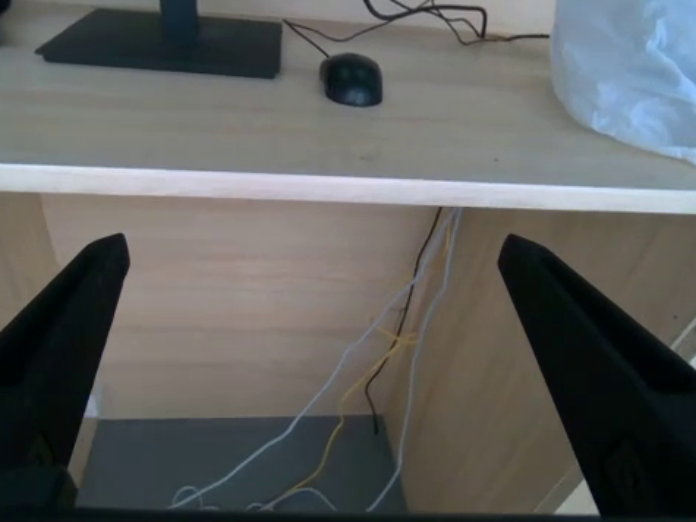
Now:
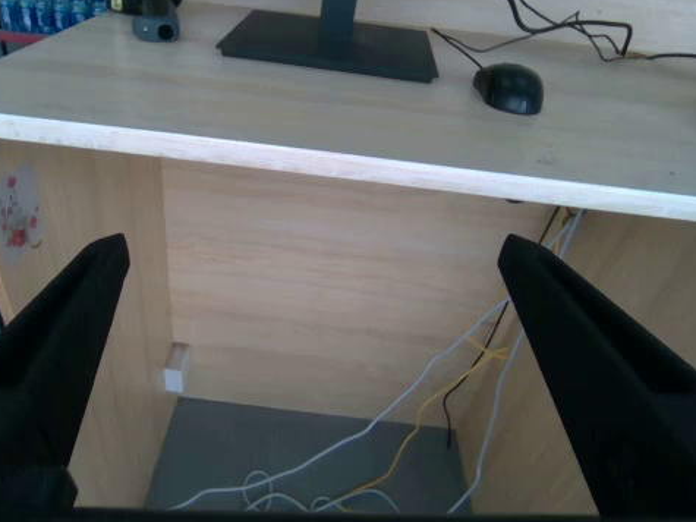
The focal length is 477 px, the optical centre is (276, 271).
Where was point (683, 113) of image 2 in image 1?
[525, 94]
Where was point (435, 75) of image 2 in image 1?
[278, 70]
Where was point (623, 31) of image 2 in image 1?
[478, 14]
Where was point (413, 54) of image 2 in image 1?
[256, 50]
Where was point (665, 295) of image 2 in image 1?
hidden
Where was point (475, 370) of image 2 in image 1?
[391, 357]
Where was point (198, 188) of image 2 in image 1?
[76, 202]
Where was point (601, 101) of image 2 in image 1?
[448, 87]
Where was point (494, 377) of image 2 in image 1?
[408, 361]
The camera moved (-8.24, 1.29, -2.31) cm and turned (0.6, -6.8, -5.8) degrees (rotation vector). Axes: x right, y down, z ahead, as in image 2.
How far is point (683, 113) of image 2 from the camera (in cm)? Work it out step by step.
Same point in image 1: (525, 94)
Lens distortion: too large to triangulate
Estimated depth ~ 45.1 cm
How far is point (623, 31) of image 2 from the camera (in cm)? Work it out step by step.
Same point in image 1: (478, 14)
Lens distortion: too large to triangulate
Estimated depth ~ 62.4 cm
